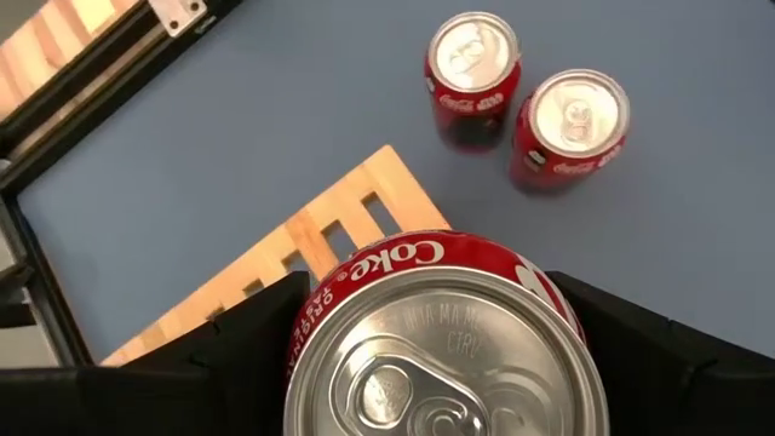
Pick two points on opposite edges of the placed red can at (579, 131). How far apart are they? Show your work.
Real span ≈ 6.2 cm
Endpoints: (516, 122), (625, 138)
Span in pixels = √((625 − 516)² + (138 − 122)²) = 110 px
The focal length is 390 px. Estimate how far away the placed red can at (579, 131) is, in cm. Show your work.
Distance from the camera = focal length × real span ÷ span in pixels = 390 × 6.2 ÷ 110 = 22.0 cm
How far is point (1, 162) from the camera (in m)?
0.43
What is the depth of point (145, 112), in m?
0.45
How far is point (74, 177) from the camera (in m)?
0.46
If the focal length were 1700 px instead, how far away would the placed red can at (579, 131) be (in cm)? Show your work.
Distance from the camera = focal length × real span ÷ span in pixels = 1700 × 6.2 ÷ 110 = 95.8 cm
